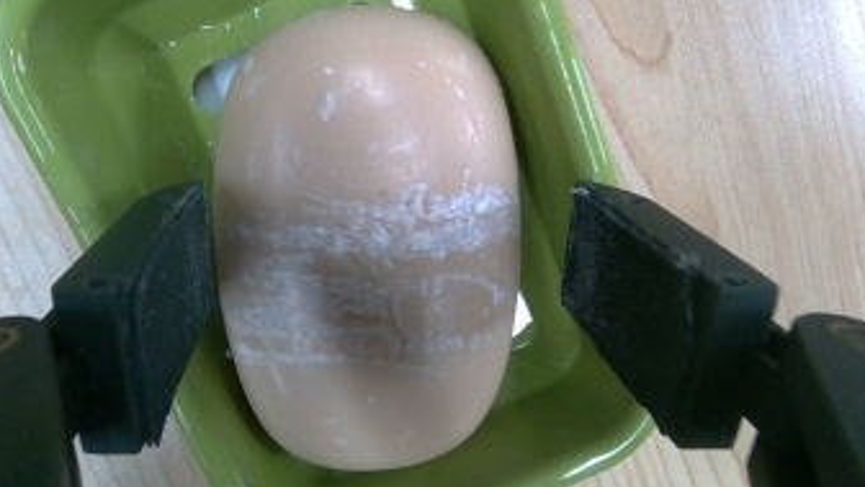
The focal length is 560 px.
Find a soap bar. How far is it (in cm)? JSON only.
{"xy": [366, 210], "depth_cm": 8.1}
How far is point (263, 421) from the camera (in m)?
0.107
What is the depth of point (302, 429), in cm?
10.2
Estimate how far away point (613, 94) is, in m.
0.131
